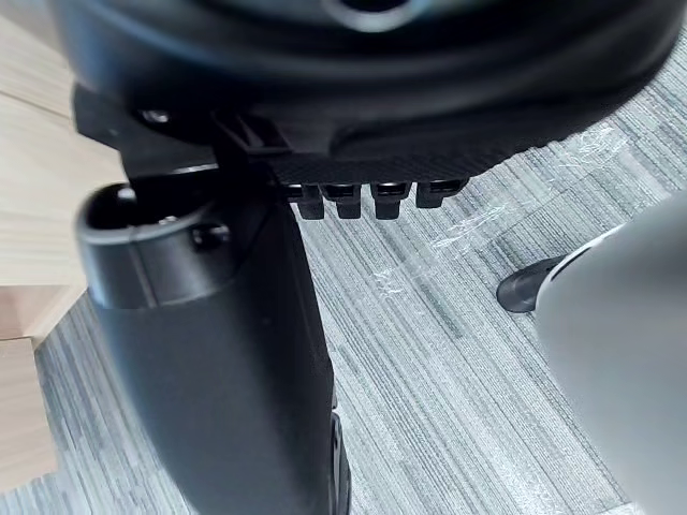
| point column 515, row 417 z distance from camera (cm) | 55.5 |
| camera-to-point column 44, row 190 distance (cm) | 37.5 |
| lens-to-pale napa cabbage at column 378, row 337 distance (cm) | Not in the image. |
